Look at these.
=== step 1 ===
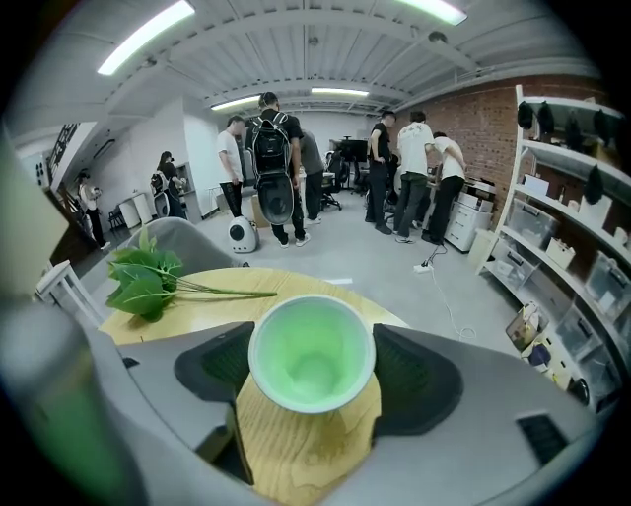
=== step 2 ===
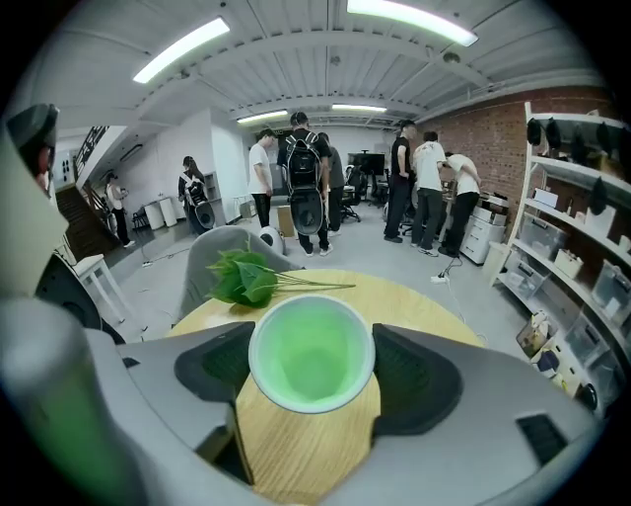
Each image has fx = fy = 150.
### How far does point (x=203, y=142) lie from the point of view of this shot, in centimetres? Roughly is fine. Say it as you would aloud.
two hundred forty-seven centimetres

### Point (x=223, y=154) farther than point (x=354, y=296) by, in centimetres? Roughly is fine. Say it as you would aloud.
two hundred sixty-seven centimetres

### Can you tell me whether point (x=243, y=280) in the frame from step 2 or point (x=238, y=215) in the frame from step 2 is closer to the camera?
point (x=243, y=280) in the frame from step 2

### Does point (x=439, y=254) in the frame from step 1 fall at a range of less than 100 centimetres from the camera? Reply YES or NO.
NO

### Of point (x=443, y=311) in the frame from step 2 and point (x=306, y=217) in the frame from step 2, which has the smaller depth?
point (x=443, y=311) in the frame from step 2

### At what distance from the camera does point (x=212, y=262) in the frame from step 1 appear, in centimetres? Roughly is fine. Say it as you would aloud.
forty-six centimetres

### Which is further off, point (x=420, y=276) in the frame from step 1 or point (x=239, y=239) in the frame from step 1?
point (x=239, y=239) in the frame from step 1

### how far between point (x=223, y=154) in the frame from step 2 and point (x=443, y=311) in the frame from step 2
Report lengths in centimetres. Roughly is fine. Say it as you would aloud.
four hundred forty-five centimetres

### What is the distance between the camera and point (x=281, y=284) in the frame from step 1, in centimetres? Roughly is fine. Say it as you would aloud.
twenty-three centimetres

